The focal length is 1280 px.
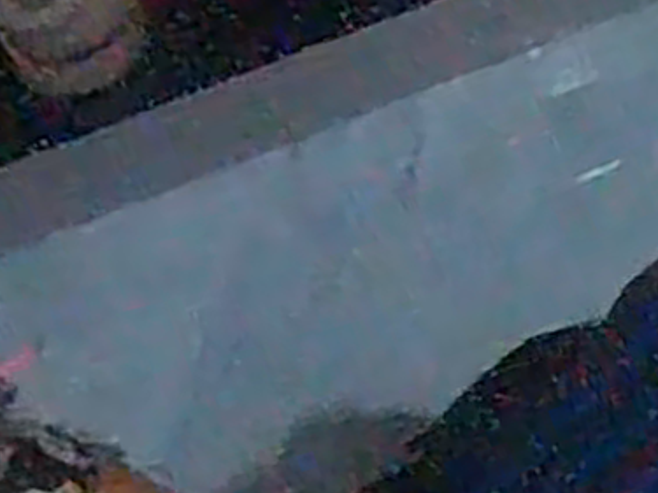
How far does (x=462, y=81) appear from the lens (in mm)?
955

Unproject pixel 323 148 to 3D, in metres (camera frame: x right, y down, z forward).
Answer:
(-0.003, -0.073, 0.963)

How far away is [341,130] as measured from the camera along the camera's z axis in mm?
964

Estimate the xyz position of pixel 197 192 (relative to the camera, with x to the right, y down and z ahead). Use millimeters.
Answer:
(-93, -39, 963)

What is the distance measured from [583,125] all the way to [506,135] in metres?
0.058

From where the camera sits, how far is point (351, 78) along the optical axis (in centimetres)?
97.3

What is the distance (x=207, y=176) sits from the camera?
0.964 meters

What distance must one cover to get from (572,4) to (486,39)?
6.9 cm

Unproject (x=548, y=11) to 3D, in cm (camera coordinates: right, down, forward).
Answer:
(16.0, -17.4, 93.2)

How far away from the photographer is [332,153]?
962 millimetres

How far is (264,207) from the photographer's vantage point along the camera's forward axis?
0.961 metres

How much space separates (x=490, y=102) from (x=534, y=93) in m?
0.033

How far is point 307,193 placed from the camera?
960 millimetres

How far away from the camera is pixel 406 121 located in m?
0.959

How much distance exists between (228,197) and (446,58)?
0.190 metres

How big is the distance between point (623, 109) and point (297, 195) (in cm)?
24.8

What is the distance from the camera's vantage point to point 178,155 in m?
0.966
